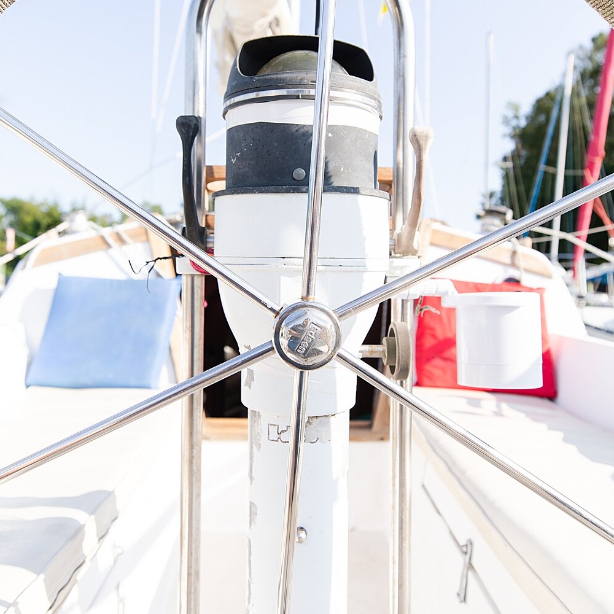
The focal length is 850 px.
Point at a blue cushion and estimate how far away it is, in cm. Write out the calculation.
Location: (106, 333)
Opposite edges: (29, 367), (176, 302)
Apparent span = √((176 − 29)² + (367 − 302)²) = 161 px
Physical span ≈ 42.2 cm
Distance from the camera = focal length × physical span ÷ apparent span = 850 × 42.2 ÷ 161 = 222.8 cm
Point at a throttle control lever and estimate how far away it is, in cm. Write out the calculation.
Location: (187, 178)
Opposite edges: (186, 113), (196, 244)
Apparent span = √((196 − 186)² + (244 − 113)²) = 131 px
Physical span ≈ 14.3 cm
Distance from the camera = focal length × physical span ÷ apparent span = 850 × 14.3 ÷ 131 = 92.8 cm
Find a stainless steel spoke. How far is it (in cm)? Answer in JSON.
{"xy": [310, 293], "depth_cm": 69.9}
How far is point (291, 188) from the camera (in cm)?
83.4
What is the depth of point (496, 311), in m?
1.010
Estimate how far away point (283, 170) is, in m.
0.848
